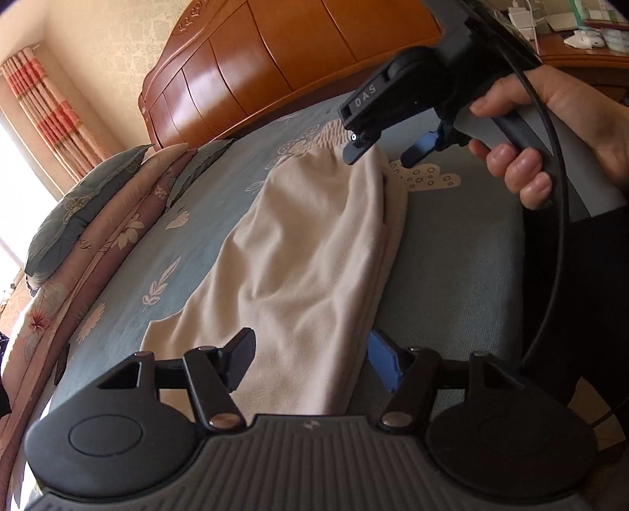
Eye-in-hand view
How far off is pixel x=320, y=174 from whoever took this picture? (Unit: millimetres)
roughly 328mm

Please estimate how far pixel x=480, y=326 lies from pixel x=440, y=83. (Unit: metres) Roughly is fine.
roughly 0.16m

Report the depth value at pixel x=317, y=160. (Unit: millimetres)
roughly 333mm

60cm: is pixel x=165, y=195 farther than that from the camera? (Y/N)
Y

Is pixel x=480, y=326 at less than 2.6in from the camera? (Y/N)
N

